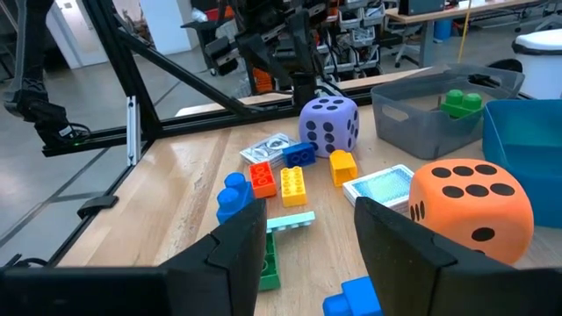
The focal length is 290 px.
Prompt: Panning a tight window horizontally from the blue brick located at <299, 156> toward the big orange spotted die located at <469, 203>: is that a pan to the left or right?
Response: Right

Prompt: To slide the big orange spotted die located at <469, 203> horizontally in the image until it touches the purple spotted die located at <328, 119>, which way does the big orange spotted die located at <469, 203> move, left or right?
Response: Left

Prompt: A laser rangefinder at the camera fires one pulse that strikes both the blue brick located at <299, 156> and the big orange spotted die located at <469, 203>. Does the reflection off the blue brick located at <299, 156> come back earlier?
Response: No

